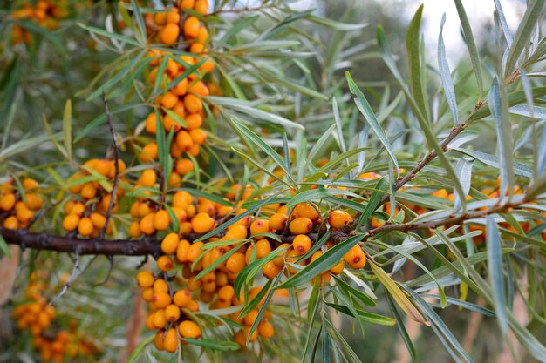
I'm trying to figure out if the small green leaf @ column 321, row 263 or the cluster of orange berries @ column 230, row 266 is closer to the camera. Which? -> The small green leaf
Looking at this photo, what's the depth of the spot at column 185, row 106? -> 37.9 cm
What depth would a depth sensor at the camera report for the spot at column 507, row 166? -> 25.0 cm
